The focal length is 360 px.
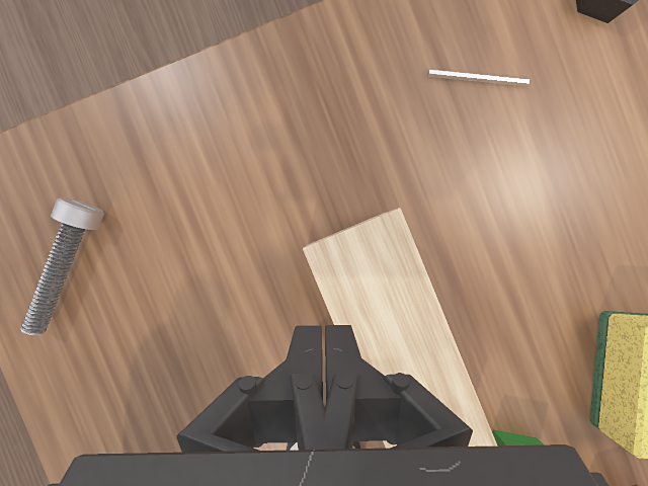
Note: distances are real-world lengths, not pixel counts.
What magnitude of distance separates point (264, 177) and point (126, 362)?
13.8 centimetres

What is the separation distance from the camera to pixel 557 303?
0.684 ft

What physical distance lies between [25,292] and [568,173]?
1.071ft

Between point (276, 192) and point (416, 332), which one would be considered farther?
point (276, 192)

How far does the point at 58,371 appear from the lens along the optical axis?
0.698 feet

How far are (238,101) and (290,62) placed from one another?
0.037 metres

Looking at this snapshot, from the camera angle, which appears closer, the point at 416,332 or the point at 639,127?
the point at 416,332

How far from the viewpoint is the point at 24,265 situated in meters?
0.211

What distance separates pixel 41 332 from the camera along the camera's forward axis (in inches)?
7.85

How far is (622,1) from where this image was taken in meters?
0.186

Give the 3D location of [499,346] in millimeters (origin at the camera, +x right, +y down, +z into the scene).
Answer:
(104, 61, 210)

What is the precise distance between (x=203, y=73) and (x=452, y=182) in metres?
0.158

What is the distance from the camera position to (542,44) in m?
0.203

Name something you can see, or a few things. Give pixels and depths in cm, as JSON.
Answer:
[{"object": "block", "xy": [395, 312], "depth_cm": 16.5}, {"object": "bolt", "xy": [60, 260], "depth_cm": 19.4}]

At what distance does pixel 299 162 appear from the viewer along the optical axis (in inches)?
8.15

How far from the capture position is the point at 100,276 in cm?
21.1

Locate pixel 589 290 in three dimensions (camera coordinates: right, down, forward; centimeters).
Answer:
(15.6, 2.8, 20.8)
